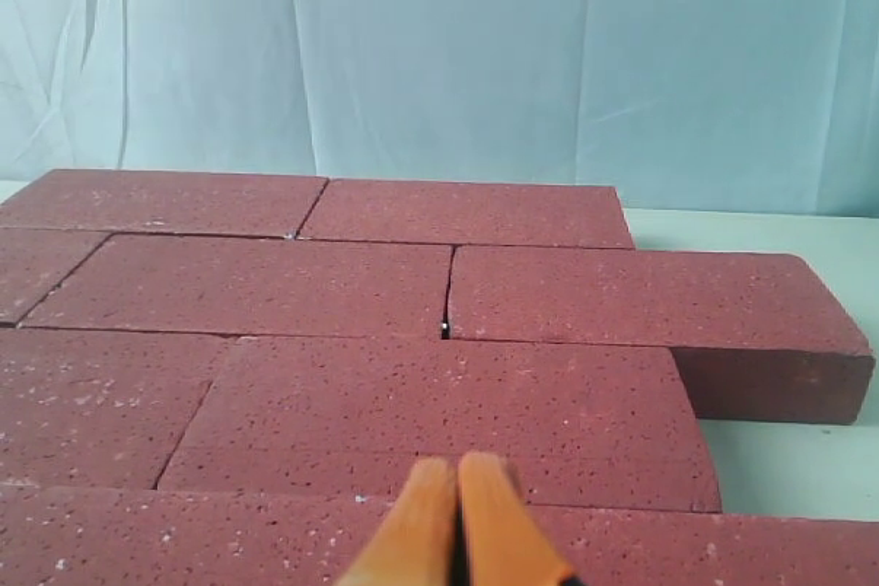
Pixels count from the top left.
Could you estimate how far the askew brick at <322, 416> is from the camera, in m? 0.341 meters from the camera.
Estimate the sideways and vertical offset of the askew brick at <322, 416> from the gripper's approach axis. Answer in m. Move the gripper 0.064 meters to the left and 0.090 meters down.
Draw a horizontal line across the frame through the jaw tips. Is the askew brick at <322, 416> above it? Yes.
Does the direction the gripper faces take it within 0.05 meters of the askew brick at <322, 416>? no
